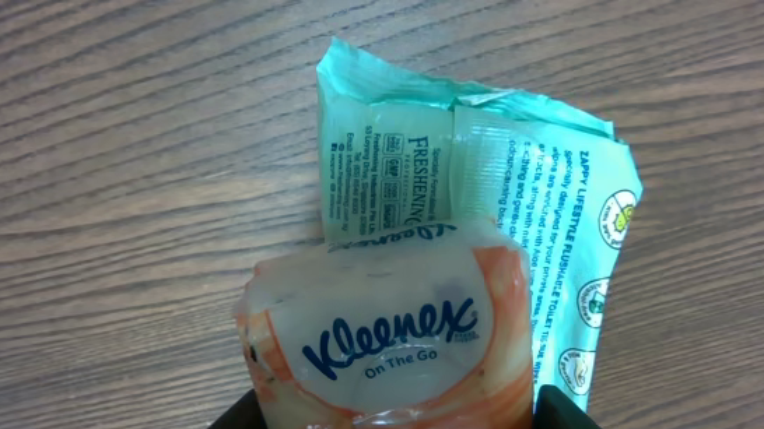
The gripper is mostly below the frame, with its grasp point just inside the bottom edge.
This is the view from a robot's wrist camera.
**From the tips of the fingers, how far is it to the packet located at [384, 316] in inches? Digits only.**
1.2

